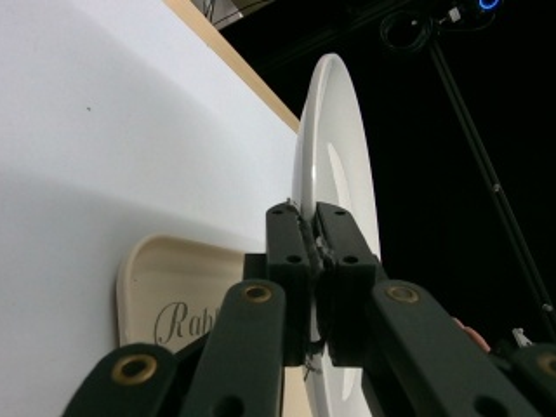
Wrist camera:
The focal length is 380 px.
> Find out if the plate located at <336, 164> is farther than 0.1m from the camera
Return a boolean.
True
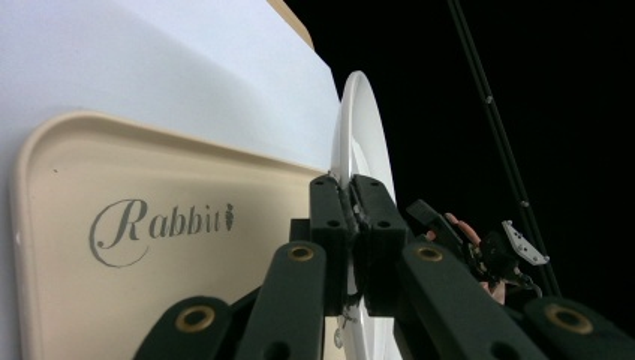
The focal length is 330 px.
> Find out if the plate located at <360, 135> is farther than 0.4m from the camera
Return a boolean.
False
